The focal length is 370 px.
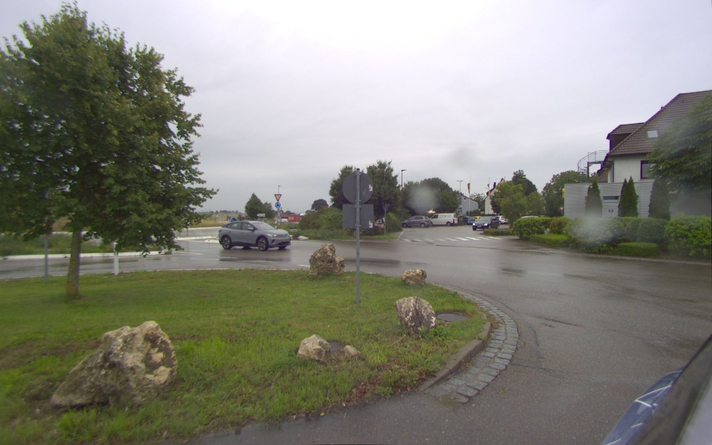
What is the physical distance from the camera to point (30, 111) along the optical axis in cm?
688

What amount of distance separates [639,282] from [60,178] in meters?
13.2

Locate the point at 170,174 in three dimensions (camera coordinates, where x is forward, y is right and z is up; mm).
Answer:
(8798, -4323, 1017)

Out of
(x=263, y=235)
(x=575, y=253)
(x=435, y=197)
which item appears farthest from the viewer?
(x=435, y=197)

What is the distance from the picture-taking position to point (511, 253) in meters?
16.8

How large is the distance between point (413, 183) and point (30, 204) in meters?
53.6

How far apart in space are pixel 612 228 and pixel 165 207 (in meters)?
18.6

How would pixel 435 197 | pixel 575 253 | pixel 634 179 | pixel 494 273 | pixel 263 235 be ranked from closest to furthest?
1. pixel 494 273
2. pixel 575 253
3. pixel 263 235
4. pixel 634 179
5. pixel 435 197

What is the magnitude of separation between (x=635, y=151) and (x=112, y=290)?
125ft

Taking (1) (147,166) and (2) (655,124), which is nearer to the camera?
(1) (147,166)

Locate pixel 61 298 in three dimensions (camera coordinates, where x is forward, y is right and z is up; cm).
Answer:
(752, -592, -158)

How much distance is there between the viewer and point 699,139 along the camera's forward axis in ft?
56.5

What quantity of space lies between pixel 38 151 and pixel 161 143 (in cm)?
214

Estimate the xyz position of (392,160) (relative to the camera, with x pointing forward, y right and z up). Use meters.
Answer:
(32.94, 3.66, 5.02)

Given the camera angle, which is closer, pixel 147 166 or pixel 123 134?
pixel 123 134

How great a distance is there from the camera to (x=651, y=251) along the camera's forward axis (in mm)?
15816

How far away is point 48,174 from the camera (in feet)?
22.3

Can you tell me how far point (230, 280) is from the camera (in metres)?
10.6

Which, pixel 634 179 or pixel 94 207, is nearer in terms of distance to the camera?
pixel 94 207

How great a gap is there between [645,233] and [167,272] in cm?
2063

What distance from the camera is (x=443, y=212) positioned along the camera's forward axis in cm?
5752

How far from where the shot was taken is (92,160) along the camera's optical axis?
7.53 metres

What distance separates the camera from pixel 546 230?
80.8 ft
